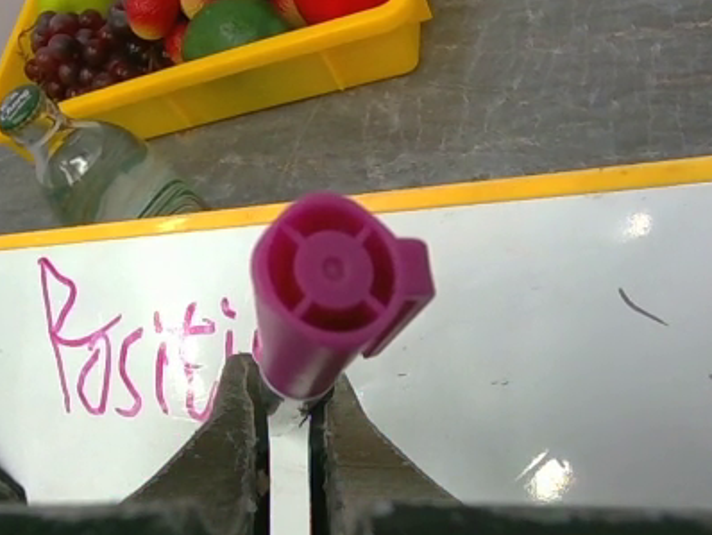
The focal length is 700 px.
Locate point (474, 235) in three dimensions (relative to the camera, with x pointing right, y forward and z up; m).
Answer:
(0.030, 0.180, 0.008)

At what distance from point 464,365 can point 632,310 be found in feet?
0.142

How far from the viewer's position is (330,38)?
1.406ft

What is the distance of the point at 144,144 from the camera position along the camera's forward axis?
0.369 metres

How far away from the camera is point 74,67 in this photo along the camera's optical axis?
546mm

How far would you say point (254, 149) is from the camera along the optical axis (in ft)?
1.616

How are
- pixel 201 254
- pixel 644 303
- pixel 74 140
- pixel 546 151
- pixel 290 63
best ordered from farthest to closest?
1. pixel 290 63
2. pixel 546 151
3. pixel 74 140
4. pixel 201 254
5. pixel 644 303

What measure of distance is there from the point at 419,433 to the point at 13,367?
162mm

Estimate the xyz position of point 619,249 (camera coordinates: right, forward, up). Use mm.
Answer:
(61, 167, 4)

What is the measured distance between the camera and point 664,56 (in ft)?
1.320

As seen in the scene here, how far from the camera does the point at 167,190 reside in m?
0.372

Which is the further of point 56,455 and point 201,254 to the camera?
point 56,455

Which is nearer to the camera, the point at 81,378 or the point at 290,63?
the point at 81,378

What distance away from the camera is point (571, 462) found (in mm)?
175

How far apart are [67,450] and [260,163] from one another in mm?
276

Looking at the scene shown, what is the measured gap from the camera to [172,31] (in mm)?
522

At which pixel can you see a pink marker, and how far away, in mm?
[333,290], 56 mm

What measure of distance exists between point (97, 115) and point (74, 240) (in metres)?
0.306
